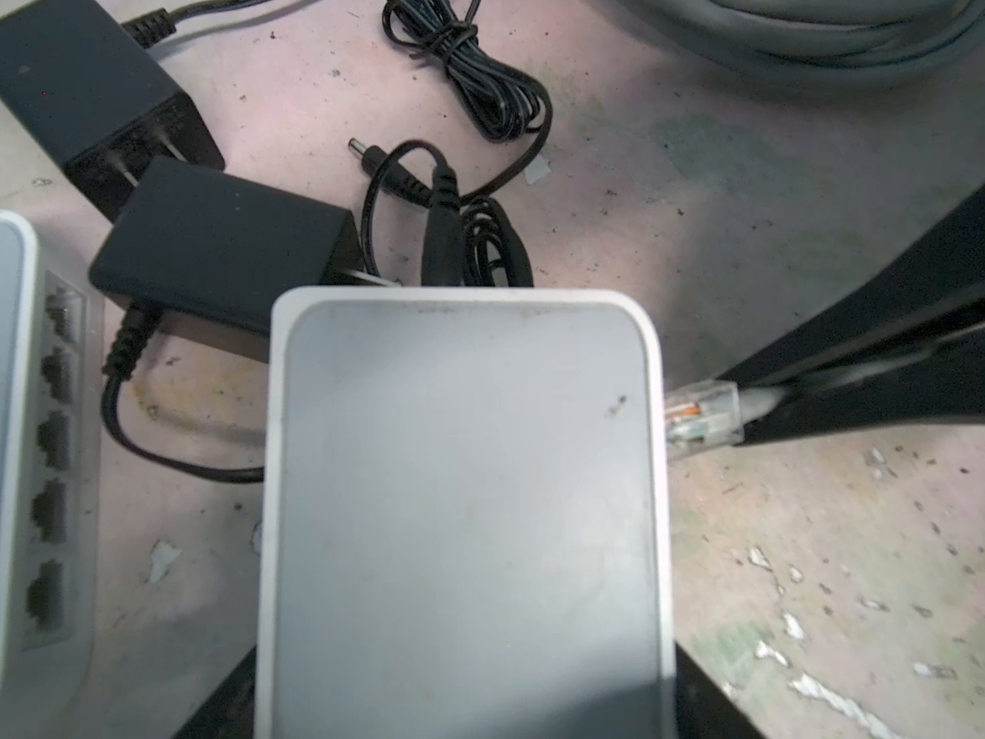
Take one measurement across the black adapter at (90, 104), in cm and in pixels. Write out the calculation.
Actual size ≈ 3.4 cm
Edges: (42, 147), (149, 55)
Size in the image = √((149 - 42)² + (147 - 55)²) = 141 px
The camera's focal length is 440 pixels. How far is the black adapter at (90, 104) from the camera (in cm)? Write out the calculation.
Depth = focal length · actual size / size in the image = 440 · 3.4 / 141 = 10.6 cm
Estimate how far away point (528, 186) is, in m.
0.142
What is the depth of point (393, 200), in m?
0.137
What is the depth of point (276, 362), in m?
0.076
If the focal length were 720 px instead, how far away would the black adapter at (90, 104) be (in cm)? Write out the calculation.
Depth = focal length · actual size / size in the image = 720 · 3.4 / 141 = 17.4 cm
